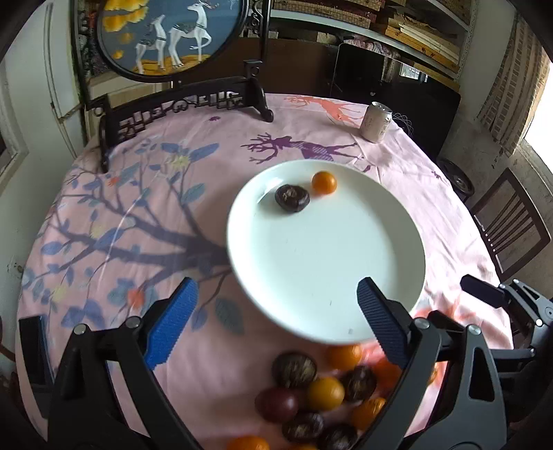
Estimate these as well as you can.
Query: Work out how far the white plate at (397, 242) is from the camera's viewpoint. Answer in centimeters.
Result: 26.5 centimeters
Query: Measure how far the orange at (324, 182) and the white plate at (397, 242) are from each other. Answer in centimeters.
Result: 13.5 centimeters
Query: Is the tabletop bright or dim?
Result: Bright
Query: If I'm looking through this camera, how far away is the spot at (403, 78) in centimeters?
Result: 175.5 centimeters
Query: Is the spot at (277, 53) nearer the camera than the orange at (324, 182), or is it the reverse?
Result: the orange at (324, 182)
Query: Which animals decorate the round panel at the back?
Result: Horses
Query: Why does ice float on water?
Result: Ice floats because it is less dense than liquid water.
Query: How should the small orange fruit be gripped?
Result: Close the gripper gently around its middle so the soft fruit isn't squashed.
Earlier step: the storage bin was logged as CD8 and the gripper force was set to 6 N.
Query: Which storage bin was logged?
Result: The storage bin was logged as CD8.
